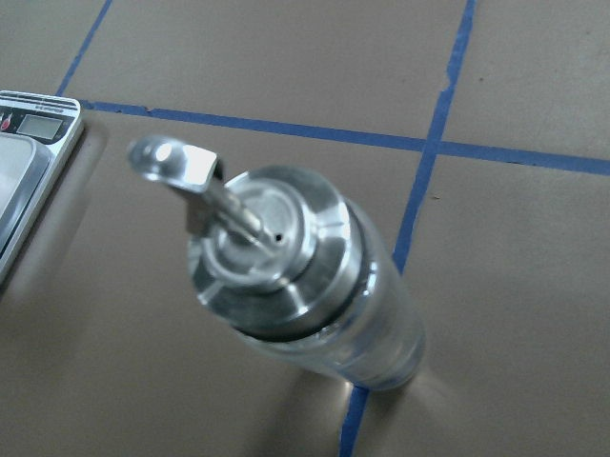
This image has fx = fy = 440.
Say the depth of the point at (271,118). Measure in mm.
358mm.

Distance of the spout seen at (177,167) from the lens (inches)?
I'd estimate 3.7in.

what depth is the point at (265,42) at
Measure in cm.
That's 39.2cm.

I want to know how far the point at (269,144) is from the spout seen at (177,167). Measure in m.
roughly 0.260m

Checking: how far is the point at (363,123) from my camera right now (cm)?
I'd estimate 32.8cm.

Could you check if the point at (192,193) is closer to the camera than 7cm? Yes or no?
no

